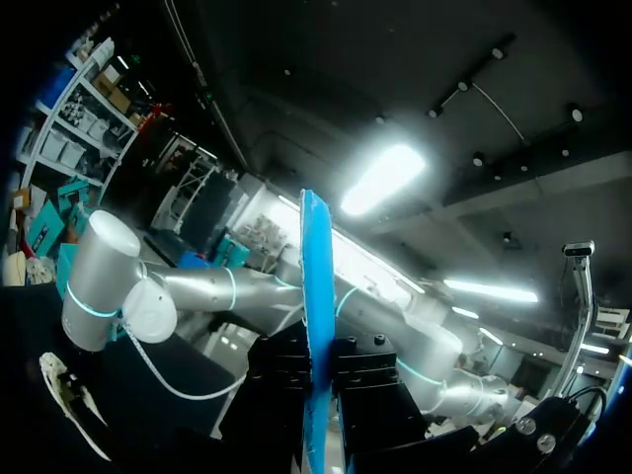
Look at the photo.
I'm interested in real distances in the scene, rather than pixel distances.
A straight line from the point at (x=238, y=247) to the point at (x=430, y=247) would be 410 centimetres long.
In this image, the depth of the point at (x=238, y=247) is roughly 204 centimetres.
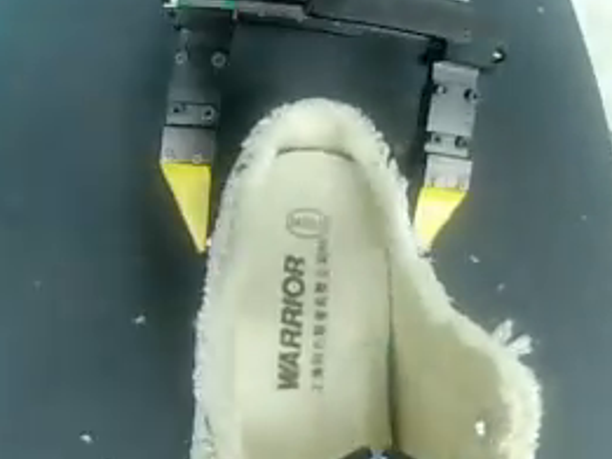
A straight line from the point at (x=254, y=8) to the point at (x=406, y=85) would be 10 centimetres long.
In this image, the depth of the point at (x=259, y=169) is roughly 18 centimetres.
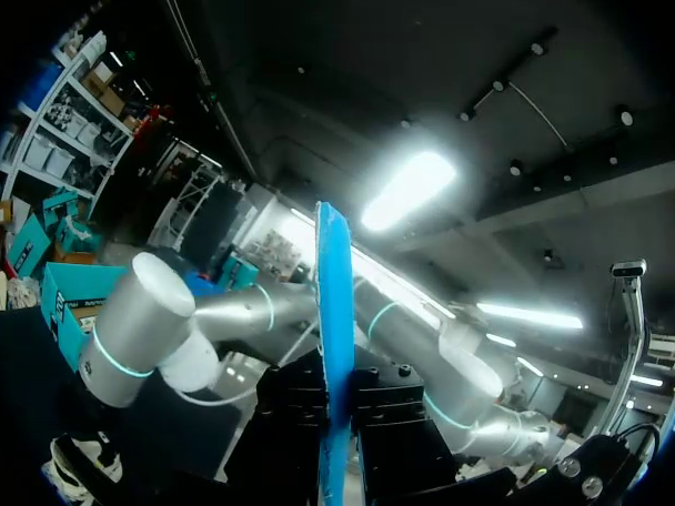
A straight line from the point at (x=158, y=173) to the point at (x=306, y=143) would be 329 centimetres long.
In this image, the depth of the point at (x=306, y=143) is roughly 388 centimetres.
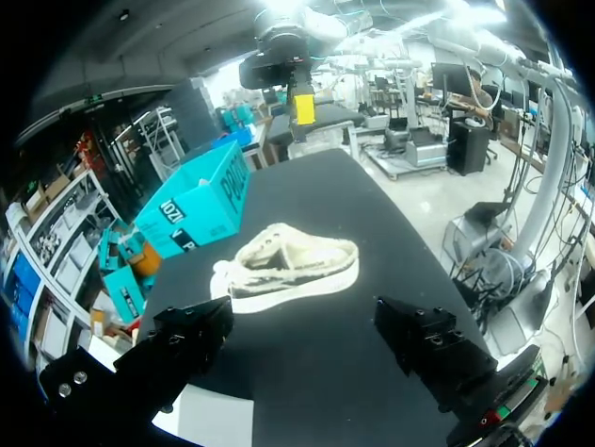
A straight line from the point at (x=238, y=139) to the point at (x=307, y=385) would be 160 centimetres long.
In this image, the depth of the point at (x=307, y=287) is roughly 30 centimetres.
